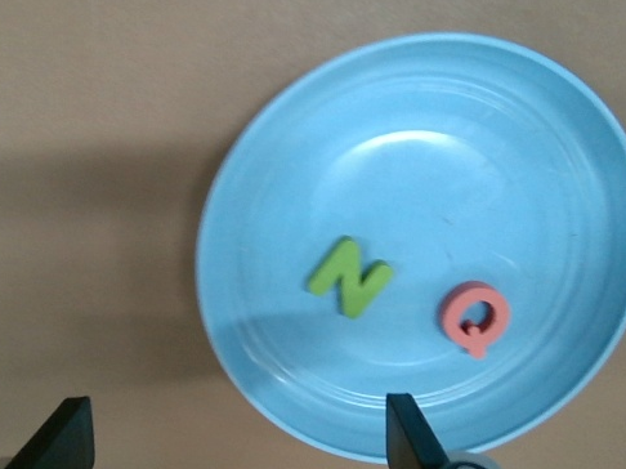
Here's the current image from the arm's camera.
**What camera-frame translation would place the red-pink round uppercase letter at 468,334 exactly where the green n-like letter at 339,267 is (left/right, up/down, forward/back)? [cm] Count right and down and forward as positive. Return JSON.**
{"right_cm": -6.5, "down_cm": -3.4, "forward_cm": -1.2}

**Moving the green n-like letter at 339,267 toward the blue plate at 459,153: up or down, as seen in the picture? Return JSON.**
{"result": "up"}

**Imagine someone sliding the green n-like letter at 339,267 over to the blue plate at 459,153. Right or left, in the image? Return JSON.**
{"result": "right"}

